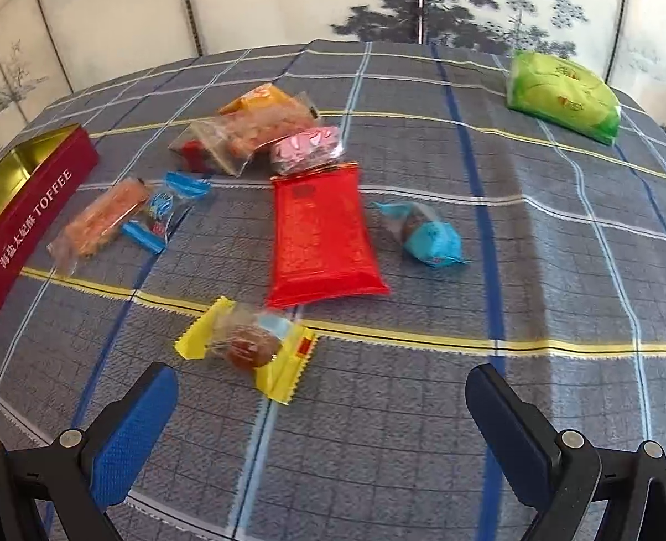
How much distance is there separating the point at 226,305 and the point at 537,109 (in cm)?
35.8

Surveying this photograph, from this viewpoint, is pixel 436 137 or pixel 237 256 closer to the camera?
pixel 237 256

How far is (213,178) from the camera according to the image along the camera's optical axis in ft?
0.835

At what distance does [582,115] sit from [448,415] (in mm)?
340

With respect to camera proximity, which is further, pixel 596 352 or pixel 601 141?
pixel 601 141

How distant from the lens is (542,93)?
0.898ft

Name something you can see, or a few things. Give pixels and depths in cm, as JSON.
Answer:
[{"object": "yellow-wrapped sweet", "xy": [246, 342], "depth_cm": 14.1}]

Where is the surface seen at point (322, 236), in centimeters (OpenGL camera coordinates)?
(-0.6, 1.9, -19.1)

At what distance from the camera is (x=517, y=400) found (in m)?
0.079

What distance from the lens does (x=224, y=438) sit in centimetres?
13.8

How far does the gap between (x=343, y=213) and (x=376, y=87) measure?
0.232m

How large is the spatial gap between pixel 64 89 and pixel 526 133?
1.215m

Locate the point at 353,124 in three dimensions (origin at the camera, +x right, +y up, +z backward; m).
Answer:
(0.020, 0.133, -0.290)

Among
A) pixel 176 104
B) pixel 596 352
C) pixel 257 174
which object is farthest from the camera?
pixel 176 104

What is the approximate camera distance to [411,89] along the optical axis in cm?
34.1

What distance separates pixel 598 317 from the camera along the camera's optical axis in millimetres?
158

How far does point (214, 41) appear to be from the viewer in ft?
2.043

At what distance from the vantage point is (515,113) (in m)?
0.305
